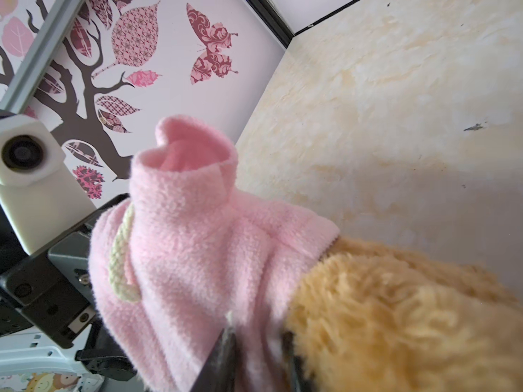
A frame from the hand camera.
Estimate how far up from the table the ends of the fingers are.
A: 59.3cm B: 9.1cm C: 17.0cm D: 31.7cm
C

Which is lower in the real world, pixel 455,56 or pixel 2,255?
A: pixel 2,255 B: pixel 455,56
B

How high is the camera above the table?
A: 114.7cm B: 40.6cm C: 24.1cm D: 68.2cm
C

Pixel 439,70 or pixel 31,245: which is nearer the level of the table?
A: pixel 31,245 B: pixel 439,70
B

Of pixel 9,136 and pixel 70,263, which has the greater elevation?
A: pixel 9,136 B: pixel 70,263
A

